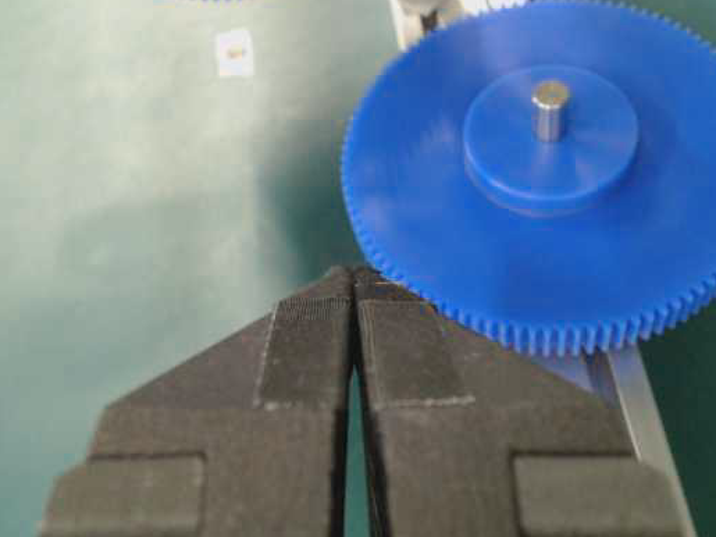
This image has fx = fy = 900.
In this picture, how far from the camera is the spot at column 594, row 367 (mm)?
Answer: 315
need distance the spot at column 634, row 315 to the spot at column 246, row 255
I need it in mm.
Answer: 163
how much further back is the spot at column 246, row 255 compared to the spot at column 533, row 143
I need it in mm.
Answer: 61
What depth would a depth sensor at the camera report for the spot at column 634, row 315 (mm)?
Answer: 293
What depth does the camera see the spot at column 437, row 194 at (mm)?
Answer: 328
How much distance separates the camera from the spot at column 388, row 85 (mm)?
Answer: 358
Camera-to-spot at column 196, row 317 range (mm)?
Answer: 369
